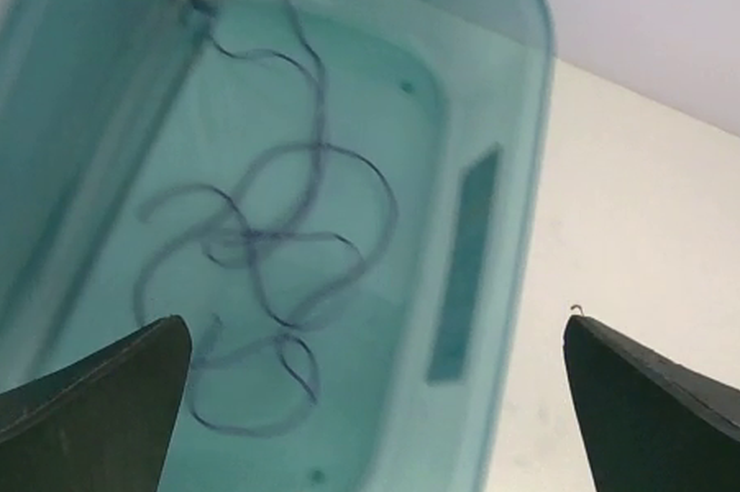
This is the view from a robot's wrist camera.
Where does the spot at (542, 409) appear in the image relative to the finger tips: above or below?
below
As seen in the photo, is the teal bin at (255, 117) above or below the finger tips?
above
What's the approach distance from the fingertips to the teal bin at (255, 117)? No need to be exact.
roughly 23 centimetres
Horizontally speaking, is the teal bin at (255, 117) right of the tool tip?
nope
